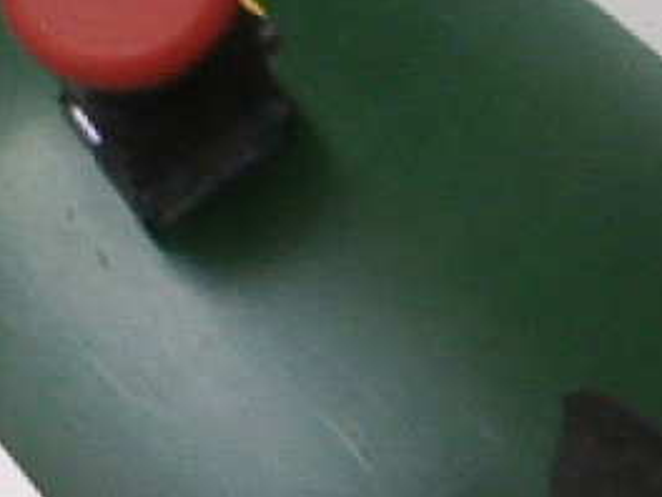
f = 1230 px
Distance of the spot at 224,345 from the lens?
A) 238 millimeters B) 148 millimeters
A
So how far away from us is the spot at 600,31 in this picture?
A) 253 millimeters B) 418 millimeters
A
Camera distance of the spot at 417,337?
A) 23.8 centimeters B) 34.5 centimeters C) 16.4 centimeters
A
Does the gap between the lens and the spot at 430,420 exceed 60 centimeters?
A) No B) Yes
A
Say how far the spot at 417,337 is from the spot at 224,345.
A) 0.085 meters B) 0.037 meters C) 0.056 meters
B
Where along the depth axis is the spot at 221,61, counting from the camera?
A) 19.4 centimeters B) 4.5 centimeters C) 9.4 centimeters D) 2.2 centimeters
A
